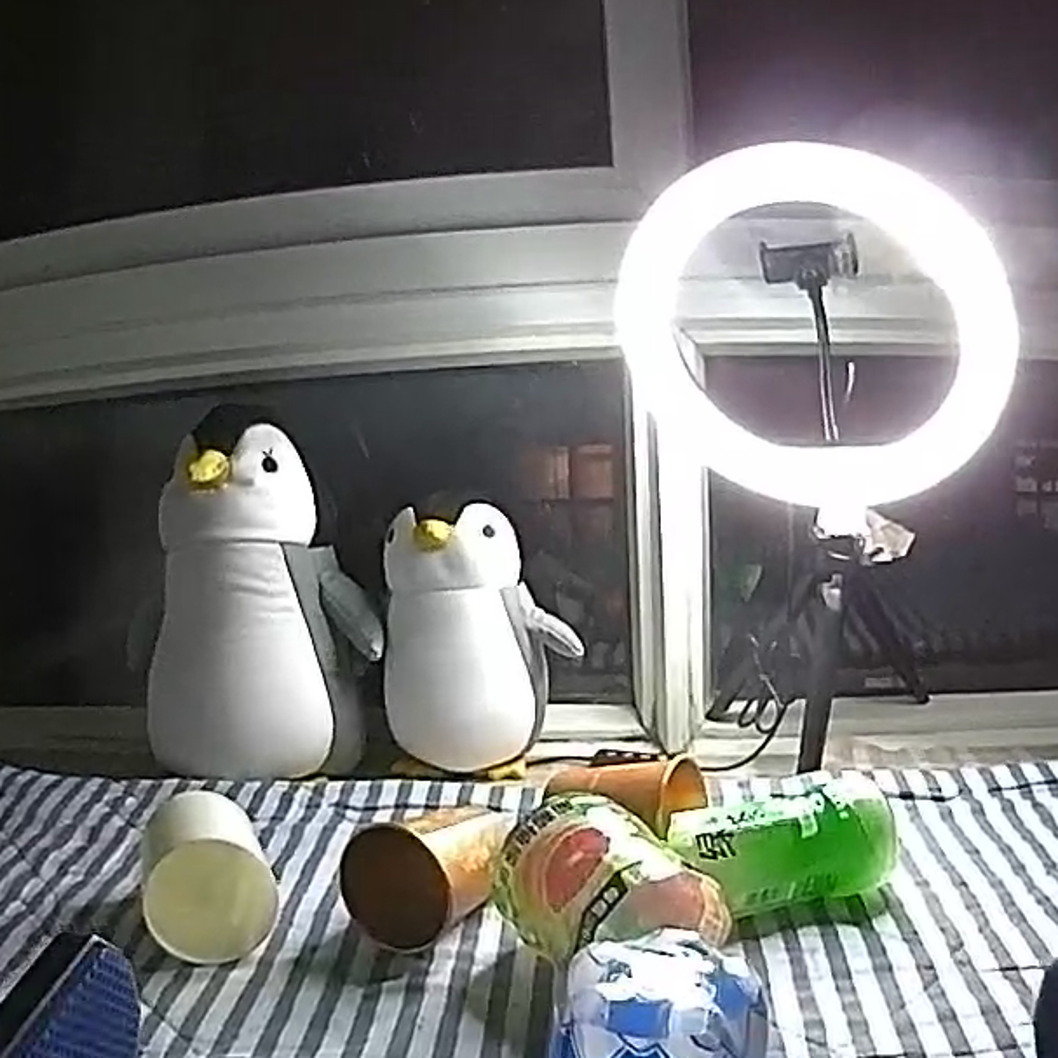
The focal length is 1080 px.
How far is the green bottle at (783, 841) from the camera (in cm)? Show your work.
Real span ≈ 6.1 cm
Endpoints: (774, 794), (795, 904)
Span in the image = sqrt((795 - 774)^2 + (904 - 794)^2) = 112 px
Depth = focal length * real span / span in the image = 1080 * 6.1 / 112 = 58.8 cm
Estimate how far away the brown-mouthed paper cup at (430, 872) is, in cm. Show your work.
Real span ≈ 6.1 cm
Endpoints: (417, 816), (444, 931)
Span in the image = sqrt((444 - 417)^2 + (931 - 816)^2) = 118 px
Depth = focal length * real span / span in the image = 1080 * 6.1 / 118 = 55.8 cm
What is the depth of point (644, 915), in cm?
46.4
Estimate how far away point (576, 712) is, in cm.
90.0
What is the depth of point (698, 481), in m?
0.825
